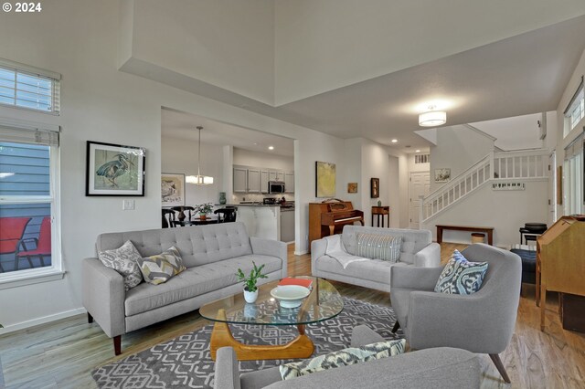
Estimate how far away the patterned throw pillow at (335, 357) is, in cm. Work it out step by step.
Opposite edges: (279, 372), (405, 344)
Physical size ≈ 38.9 cm
Size in pixels = √((405 − 279)² + (372 − 344)²) = 129 px
Focal length ≈ 300 px
Distance from the camera = focal length × physical size / size in pixels = 300 × 38.9 / 129 = 90.5 cm
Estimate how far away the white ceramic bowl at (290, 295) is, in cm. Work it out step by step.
Opposite edges: (270, 293), (310, 293)
Physical size ≈ 31.3 cm
Size in pixels = 310 − 270 = 40 px
Distance from the camera = focal length × physical size / size in pixels = 300 × 31.3 / 40 = 234.8 cm
